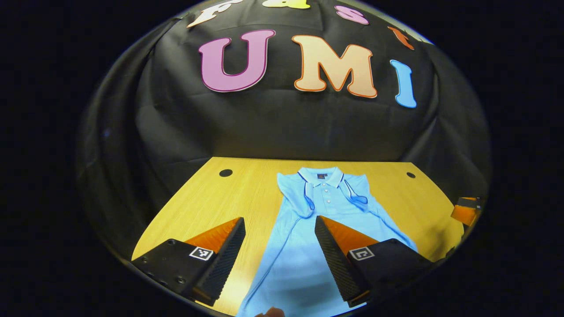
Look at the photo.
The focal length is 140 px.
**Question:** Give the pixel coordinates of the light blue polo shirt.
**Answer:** [304, 241]

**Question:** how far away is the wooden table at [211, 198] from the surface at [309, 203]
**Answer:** Approximately 28.2 centimeters.

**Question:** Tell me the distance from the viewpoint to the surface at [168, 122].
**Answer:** Estimated at 47.3 centimeters.

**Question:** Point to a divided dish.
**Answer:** I can't see the divided dish here.

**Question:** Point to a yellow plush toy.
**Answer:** This photo doesn't show any yellow plush toy.

